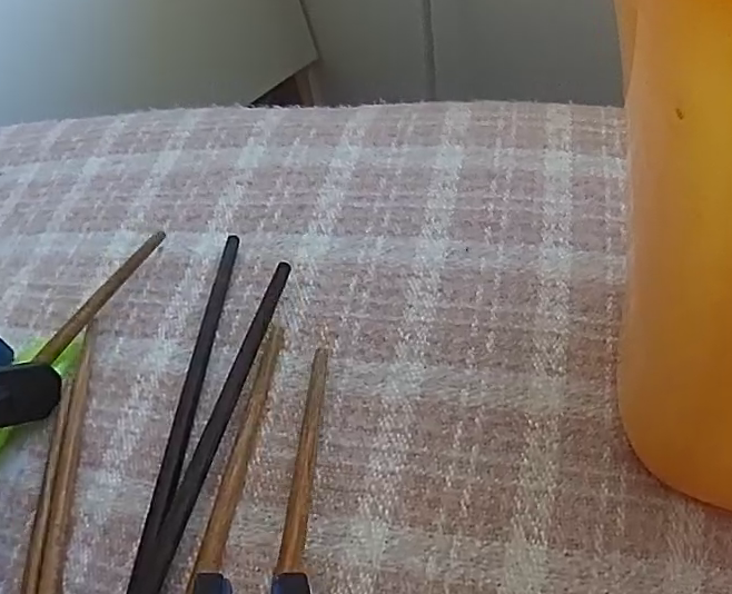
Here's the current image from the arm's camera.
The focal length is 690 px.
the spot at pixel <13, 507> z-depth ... 17.7cm
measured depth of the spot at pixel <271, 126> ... 27.5cm
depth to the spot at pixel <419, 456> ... 17.0cm
